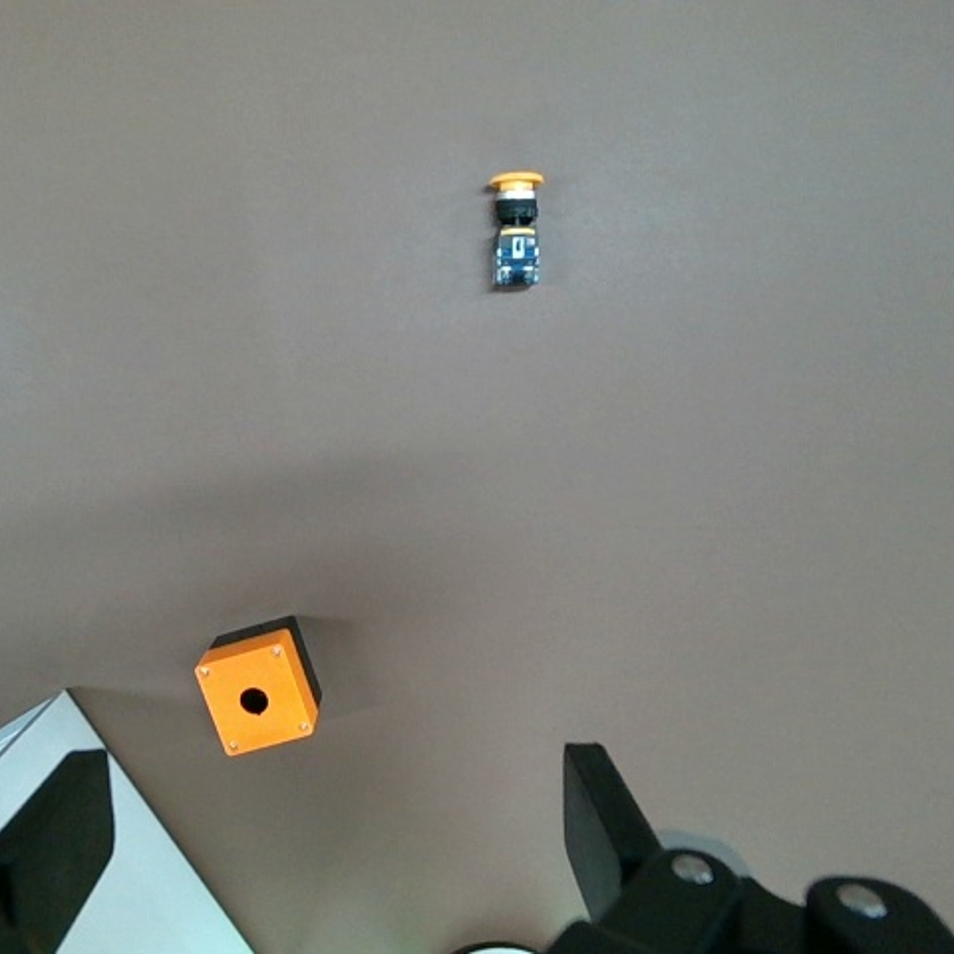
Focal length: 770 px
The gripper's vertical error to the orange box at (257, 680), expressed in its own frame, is 0.140m down.
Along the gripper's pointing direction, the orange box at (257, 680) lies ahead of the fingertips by 0.406m.
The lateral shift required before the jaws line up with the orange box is 0.084m left.
